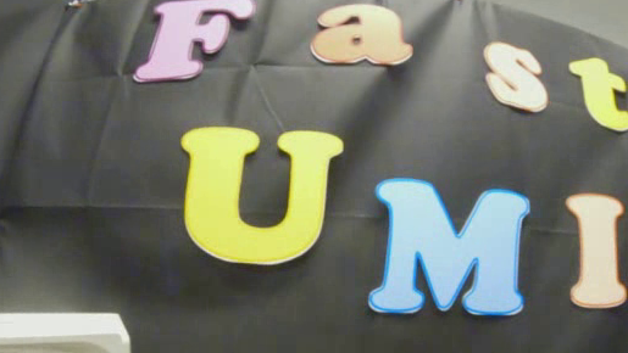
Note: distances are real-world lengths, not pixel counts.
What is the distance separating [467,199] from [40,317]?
2.755 feet

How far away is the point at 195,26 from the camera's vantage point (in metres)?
1.02

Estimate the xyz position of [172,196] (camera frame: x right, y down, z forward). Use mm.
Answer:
(-321, 42, 849)

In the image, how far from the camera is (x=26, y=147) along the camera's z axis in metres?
0.88

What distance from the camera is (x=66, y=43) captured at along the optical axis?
39.52 inches

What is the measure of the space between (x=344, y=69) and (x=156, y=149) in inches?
20.03

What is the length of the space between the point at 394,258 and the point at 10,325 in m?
0.72

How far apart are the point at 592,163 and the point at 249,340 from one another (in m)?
1.02

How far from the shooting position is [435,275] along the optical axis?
788 millimetres

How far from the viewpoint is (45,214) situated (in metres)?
0.82

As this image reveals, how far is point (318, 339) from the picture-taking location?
751mm

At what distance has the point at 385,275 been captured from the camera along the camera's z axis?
31.23 inches

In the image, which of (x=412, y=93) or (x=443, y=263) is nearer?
(x=443, y=263)

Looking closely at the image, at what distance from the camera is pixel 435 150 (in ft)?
2.90

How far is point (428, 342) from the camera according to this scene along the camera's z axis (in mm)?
747

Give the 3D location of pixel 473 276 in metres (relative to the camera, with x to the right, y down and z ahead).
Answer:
(0.361, 0.238, 0.792)

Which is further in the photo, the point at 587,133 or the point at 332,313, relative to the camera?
the point at 587,133

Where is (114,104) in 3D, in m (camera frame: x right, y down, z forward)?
(-0.517, -0.249, 0.932)

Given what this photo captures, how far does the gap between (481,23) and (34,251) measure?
1403 millimetres

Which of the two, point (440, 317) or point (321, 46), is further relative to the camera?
point (321, 46)

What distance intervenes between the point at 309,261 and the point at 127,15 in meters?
1.01
